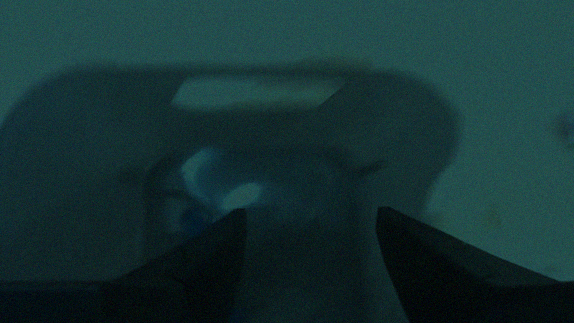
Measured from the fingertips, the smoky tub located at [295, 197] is 2.3 in away.
